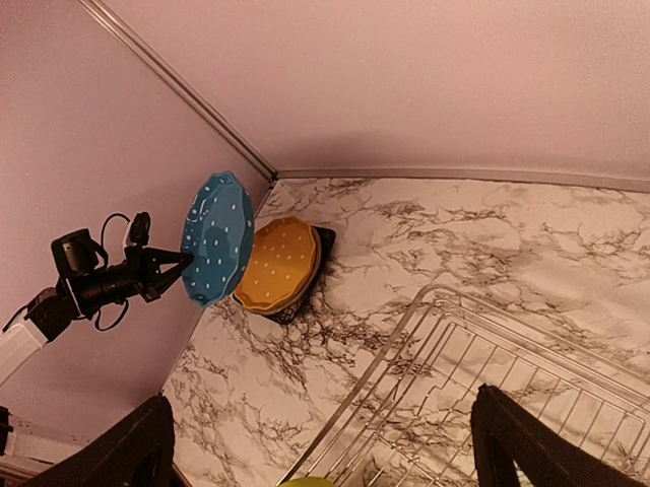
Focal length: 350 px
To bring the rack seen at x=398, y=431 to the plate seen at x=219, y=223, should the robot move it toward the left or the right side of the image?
left
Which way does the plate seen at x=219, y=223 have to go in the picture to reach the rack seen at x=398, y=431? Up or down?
down
